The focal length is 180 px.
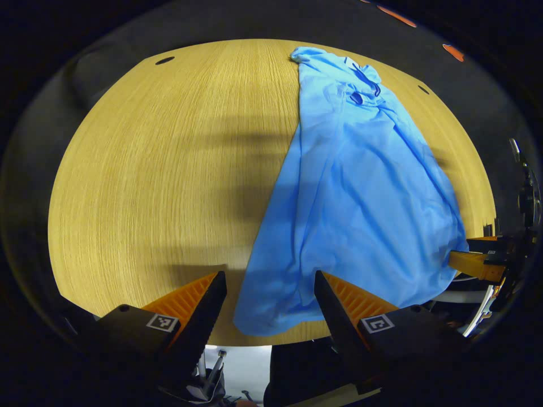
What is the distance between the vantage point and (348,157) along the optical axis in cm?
18.9

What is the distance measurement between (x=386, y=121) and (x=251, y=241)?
27.5 cm

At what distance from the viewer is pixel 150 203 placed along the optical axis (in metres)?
0.160

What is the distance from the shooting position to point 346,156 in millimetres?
189

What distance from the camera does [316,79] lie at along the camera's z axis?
0.734ft

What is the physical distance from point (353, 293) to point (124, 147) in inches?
12.30

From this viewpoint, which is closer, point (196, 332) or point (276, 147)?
point (196, 332)

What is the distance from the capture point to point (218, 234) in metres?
0.159

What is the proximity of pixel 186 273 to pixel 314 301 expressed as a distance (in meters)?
0.126

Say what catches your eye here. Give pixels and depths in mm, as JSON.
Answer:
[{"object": "blue shirt", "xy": [356, 192], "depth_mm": 177}, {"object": "wooden table", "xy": [147, 169], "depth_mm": 170}]

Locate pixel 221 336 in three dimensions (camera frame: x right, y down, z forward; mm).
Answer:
(-52, 157, 134)

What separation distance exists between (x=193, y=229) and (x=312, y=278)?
0.402 feet

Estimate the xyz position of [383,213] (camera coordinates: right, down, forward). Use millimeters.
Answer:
(123, 12, 171)

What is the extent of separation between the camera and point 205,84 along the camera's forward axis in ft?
0.744

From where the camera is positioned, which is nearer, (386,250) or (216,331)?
(216,331)

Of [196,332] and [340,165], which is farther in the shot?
[340,165]

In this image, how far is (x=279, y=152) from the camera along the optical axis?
0.188 m

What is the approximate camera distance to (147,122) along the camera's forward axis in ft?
0.625
